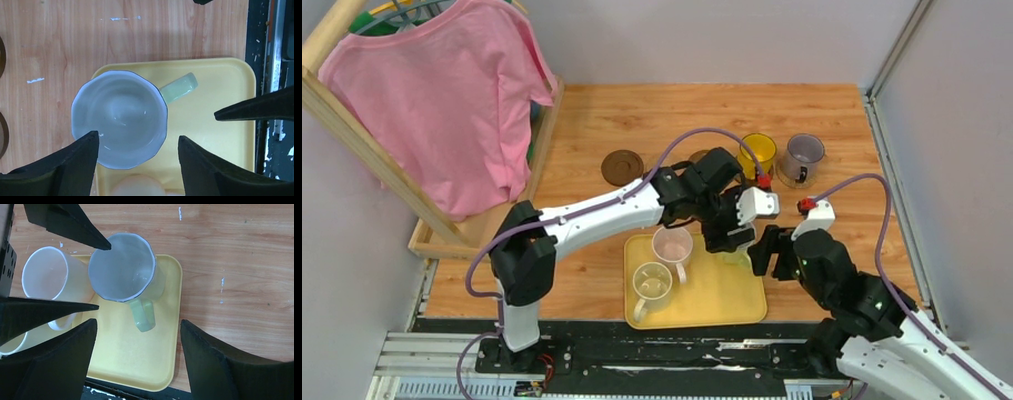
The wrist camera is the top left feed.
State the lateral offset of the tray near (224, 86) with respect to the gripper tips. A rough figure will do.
12 cm right.
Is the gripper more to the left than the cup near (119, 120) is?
No.
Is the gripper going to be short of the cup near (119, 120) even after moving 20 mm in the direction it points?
Yes.
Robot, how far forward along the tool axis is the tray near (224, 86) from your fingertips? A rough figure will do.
Estimated 12 cm.
